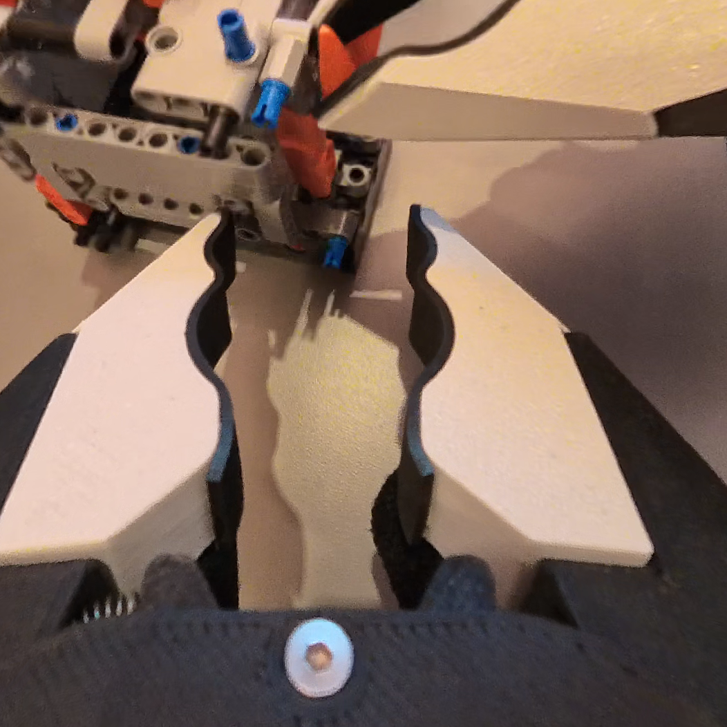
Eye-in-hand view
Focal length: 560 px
1. distance camera the surface at (607, 161)
Reply in plain English.
From the lens, the surface at (607, 161) is about 197mm away.
2. How much distance separates the camera from the surface at (7, 289)? Reply in plain English.
From the lens, the surface at (7, 289) is about 189mm away.
3. Which of the surface at (224, 521) and the surface at (482, 169) is at the greater distance from the camera? Reply in plain English.
Given the surface at (224, 521) and the surface at (482, 169), the farther one from the lens is the surface at (482, 169).
4. Straight-line distance, the surface at (224, 521) to the surface at (607, 161)? Reply in plain English.
A straight line from the surface at (224, 521) to the surface at (607, 161) would be 185mm long.
5. Who is nearer to the camera, the surface at (153, 641) or the surface at (374, 109)? Reply in plain English.
In the depth comparison of the surface at (153, 641) and the surface at (374, 109), the closer one is the surface at (153, 641).
6. How much distance separates the camera from the surface at (365, 109)? Reply in plain English.
The camera depth at the surface at (365, 109) is 99mm.
